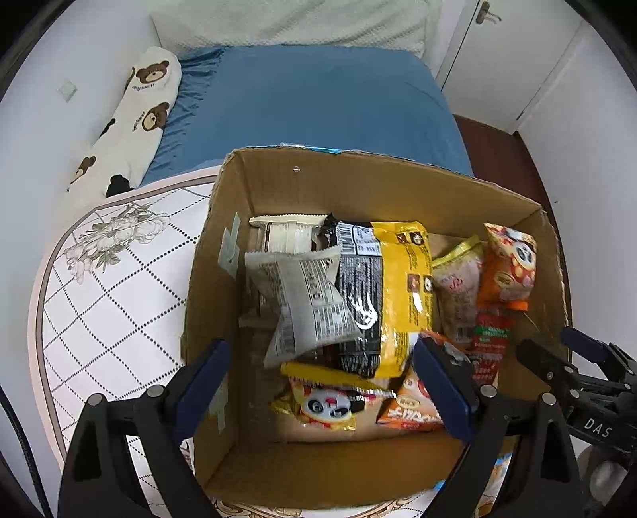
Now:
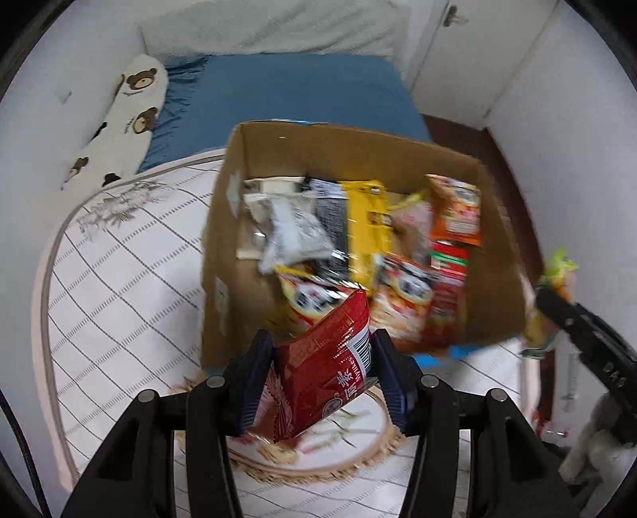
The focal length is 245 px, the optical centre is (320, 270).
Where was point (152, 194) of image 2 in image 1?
[140, 228]
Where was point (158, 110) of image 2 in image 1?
[170, 105]
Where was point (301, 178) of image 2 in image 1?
[323, 218]
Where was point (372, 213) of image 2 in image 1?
[410, 276]
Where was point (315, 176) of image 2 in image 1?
[341, 217]
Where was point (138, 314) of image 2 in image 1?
[132, 374]
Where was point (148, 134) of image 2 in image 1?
[158, 131]
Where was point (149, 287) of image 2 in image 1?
[141, 347]
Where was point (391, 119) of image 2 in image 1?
[424, 122]
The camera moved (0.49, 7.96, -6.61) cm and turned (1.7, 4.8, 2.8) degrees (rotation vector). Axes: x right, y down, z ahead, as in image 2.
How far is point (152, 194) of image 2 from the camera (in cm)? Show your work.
Match in image 1: (140, 228)
Lens distortion: too large to triangulate
Depth ≈ 29.1 cm
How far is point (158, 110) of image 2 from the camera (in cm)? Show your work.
Match in image 1: (170, 105)
Lens distortion: too large to triangulate
Depth ≈ 76.7 cm
